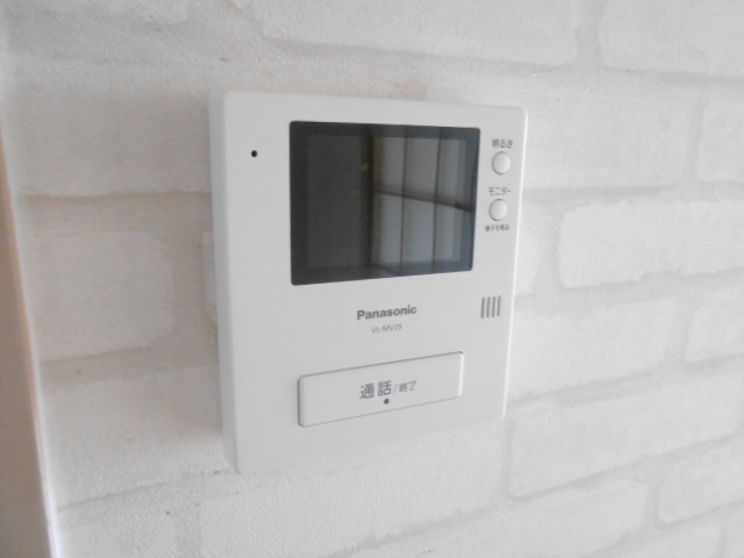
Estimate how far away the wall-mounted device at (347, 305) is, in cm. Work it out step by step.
Endpoints: (295, 94), (295, 463)
Physical size ~ 16.5 cm
Apparent size = 463 - 94 = 369 px
Focal length ~ 560 px
Distance from the camera = focal length * physical size / apparent size = 560 * 16.5 / 369 = 25.0 cm
